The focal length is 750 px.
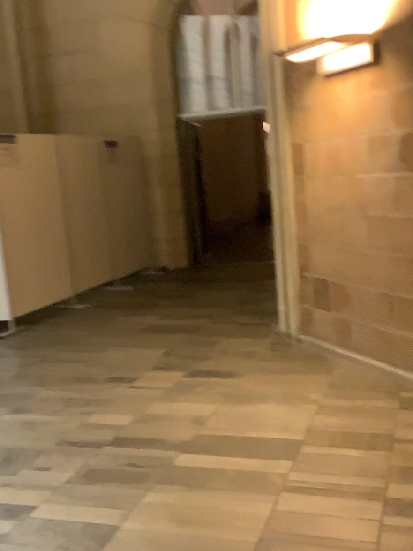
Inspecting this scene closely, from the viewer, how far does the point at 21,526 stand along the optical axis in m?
3.16

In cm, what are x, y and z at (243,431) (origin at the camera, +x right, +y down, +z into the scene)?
(20, 86, 412)

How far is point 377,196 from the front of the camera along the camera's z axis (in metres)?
4.78

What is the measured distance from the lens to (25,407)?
4.71 meters

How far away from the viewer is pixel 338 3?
4.75 metres

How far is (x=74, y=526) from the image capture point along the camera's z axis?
313 centimetres

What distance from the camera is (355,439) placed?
3.92 meters

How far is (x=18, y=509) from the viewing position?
3326 mm

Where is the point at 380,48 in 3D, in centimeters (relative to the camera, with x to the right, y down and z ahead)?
(104, -136, 456)

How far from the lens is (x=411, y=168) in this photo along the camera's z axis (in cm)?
446

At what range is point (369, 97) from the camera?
4.71 meters

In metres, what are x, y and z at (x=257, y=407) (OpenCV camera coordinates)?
(0.30, 0.79, 4.49)

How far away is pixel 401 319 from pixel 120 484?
2156 millimetres
